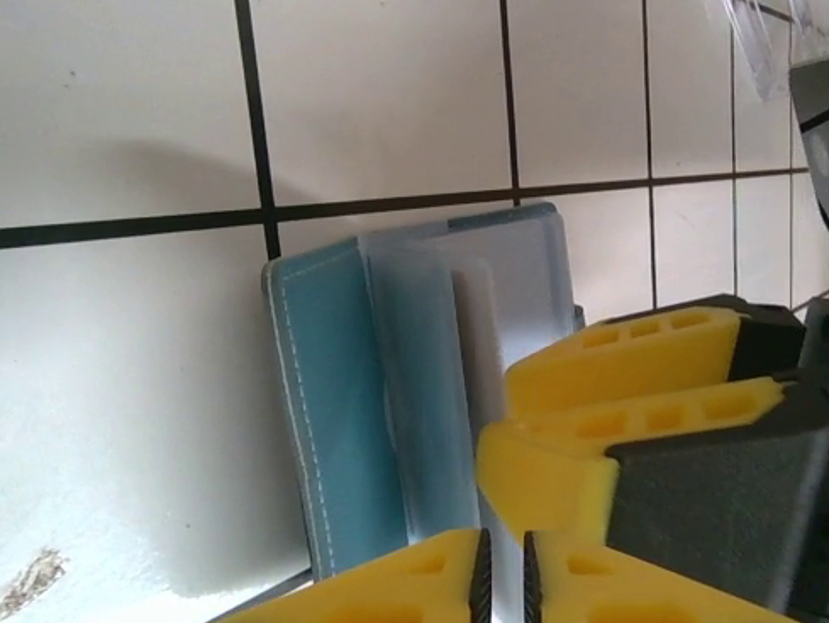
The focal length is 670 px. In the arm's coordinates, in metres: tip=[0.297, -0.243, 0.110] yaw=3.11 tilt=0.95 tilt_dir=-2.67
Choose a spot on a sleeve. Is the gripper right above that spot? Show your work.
Sleeve: at (477, 330)
Going straight down, the gripper lands at: (179, 445)
Offset right in the image ~ 0.049 m
Offset up in the image ~ 0.027 m
Image right, in the arm's axes = (cos(yaw), sin(yaw)) = (cos(3.11), sin(3.11)) = (-1.000, 0.032)
Image up, in the arm's axes = (-sin(yaw), cos(yaw)) = (-0.032, -1.000)
Move = offset right * image right + offset up * image up = 0.049 * (-1.000, 0.032) + 0.027 * (-0.032, -1.000) = (-0.050, -0.025) m
Target = tip + move = (0.297, -0.243) + (-0.050, -0.025) = (0.247, -0.268) m
Distance to move = sqrt((-0.050)**2 + (-0.025)**2) = 0.056 m
Lined up (within 0.02 m)? 0.056 >= 0.02, so no
